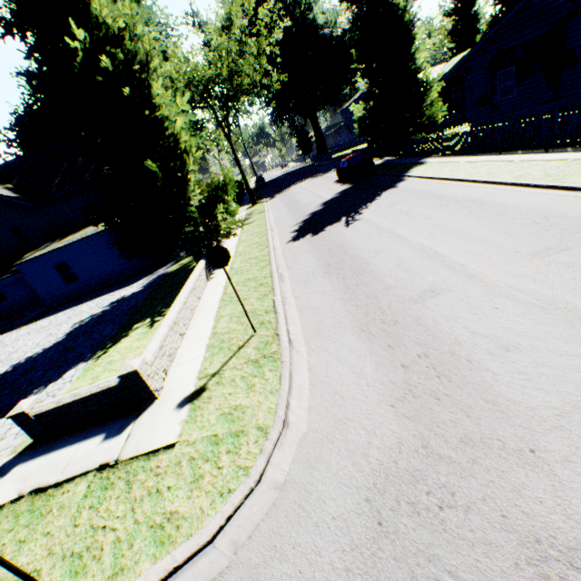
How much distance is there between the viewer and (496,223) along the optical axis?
315 inches

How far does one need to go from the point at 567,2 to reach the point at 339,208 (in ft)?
46.7

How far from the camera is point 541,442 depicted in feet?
10.2

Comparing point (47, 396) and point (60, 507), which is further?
point (47, 396)

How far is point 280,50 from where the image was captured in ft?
144

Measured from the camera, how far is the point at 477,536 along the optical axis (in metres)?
2.65

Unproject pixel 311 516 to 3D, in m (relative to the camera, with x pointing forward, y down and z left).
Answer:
(3.26, 2.54, -0.24)

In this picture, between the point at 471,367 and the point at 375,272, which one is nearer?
the point at 471,367

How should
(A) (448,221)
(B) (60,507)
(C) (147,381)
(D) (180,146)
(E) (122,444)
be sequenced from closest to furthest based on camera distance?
1. (B) (60,507)
2. (E) (122,444)
3. (C) (147,381)
4. (A) (448,221)
5. (D) (180,146)

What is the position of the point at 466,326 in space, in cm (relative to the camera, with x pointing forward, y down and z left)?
(501, 62, -303)

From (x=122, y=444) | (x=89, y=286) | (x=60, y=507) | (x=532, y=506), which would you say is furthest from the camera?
(x=89, y=286)

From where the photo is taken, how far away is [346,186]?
2192cm

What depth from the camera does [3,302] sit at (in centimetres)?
2523

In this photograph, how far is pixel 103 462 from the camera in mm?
5051

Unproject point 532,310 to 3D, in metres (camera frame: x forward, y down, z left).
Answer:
(4.78, 0.34, -3.98)

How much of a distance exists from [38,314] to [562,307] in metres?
26.6

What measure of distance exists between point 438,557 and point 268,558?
5.52ft

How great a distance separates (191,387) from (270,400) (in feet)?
6.92

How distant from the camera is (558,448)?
9.91ft

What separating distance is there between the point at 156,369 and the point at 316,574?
5009mm

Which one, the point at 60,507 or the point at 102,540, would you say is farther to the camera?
the point at 60,507

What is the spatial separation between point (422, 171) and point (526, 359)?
51.2ft

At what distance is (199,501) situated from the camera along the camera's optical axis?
3797 mm
